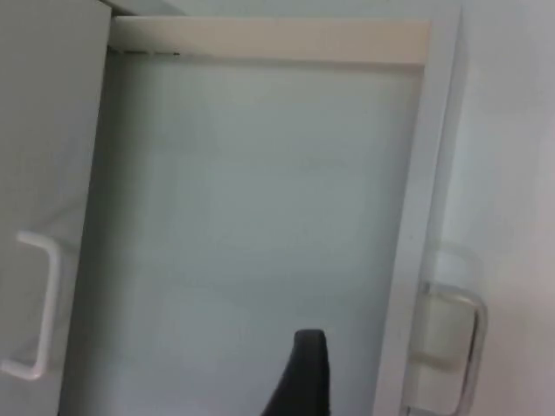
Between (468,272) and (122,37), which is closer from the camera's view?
(468,272)

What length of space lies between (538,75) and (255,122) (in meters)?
0.167

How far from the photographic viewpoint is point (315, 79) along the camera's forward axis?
0.334m

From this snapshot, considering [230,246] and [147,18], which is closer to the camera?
[147,18]

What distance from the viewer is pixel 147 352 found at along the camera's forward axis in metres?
0.375

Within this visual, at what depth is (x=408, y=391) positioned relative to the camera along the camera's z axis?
0.297 m

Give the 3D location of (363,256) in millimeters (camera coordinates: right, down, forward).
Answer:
(50, 29, 314)

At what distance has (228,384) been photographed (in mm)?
354

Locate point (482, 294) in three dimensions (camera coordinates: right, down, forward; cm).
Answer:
(10.7, 4.6, 28.1)

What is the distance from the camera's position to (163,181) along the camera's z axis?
37.8cm

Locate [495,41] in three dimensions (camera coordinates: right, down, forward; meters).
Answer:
(0.114, -0.087, 0.284)

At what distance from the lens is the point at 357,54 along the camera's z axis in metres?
0.318

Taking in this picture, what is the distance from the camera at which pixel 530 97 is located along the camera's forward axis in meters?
0.274

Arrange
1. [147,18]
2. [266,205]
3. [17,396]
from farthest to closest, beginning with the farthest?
[266,205]
[147,18]
[17,396]

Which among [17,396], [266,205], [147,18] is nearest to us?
[17,396]

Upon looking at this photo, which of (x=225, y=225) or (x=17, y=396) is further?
(x=225, y=225)

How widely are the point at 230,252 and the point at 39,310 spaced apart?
0.410 feet

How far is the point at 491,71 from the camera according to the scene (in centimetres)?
28.4

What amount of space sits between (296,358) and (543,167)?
218 millimetres

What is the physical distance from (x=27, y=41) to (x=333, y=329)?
8.77 inches

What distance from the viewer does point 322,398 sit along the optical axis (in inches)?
3.50

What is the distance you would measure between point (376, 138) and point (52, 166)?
176 millimetres

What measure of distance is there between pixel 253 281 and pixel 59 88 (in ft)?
0.531
